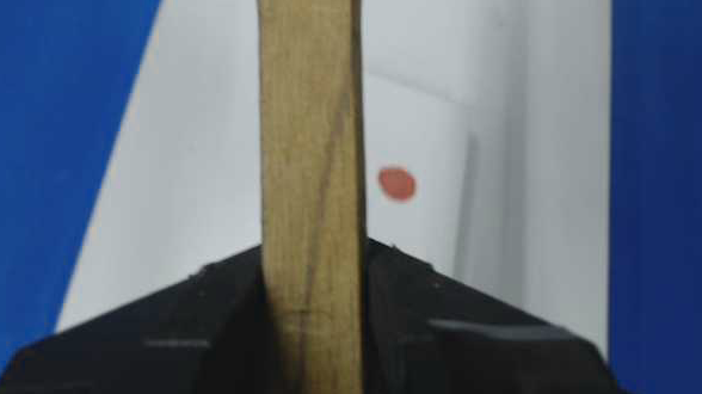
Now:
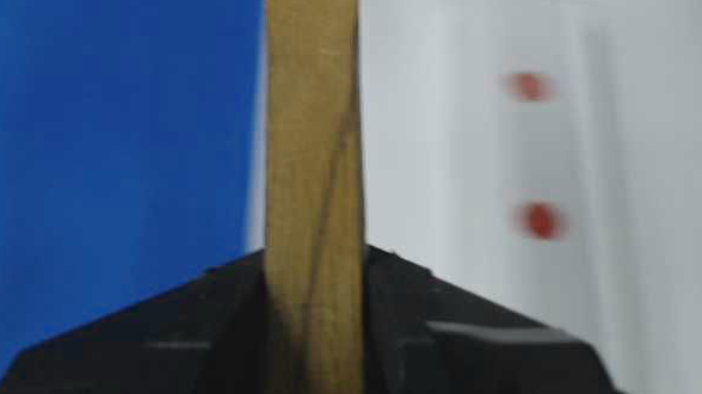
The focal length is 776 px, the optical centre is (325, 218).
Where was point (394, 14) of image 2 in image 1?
[252, 75]
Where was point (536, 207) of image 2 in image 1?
hidden
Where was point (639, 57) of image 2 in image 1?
[484, 169]
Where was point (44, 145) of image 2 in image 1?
out of view
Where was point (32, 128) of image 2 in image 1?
out of view
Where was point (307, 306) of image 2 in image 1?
moved
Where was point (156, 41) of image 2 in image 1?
out of view
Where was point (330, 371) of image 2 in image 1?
moved
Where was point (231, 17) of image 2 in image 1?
[72, 40]
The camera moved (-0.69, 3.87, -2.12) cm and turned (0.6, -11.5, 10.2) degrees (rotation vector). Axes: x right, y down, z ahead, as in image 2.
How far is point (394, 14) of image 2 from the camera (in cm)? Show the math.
In image 1: (252, 75)
Lens distortion: small
With the camera's turn undone = (252, 75) rotated by (-0.6, 11.5, -10.2) degrees = (384, 85)
Disparity in y = 85 − 14 = 71 px
Pixels from centre = 85 − 218 = -133 px
Depth = (focal length × move down − pixels from centre × move ahead) ÷ disparity = (776 × 3.87 − (-133) × (-2.12)) ÷ 71 = (3003.12 − 281.96) ÷ 71 = 2721.16 ÷ 71 = 38.3 cm
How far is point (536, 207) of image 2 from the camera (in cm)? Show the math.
In image 1: hidden, so can't triangulate
Depth by eye ≈ 32.6 cm
